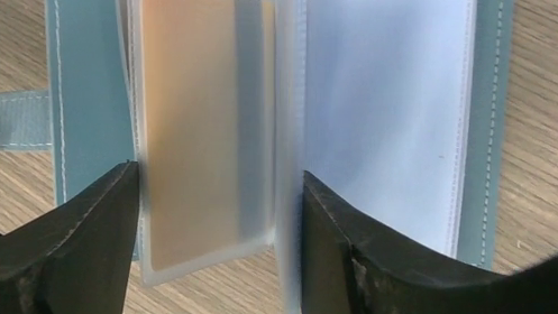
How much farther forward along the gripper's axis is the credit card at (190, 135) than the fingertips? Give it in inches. 0.5
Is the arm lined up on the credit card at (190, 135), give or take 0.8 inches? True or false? true
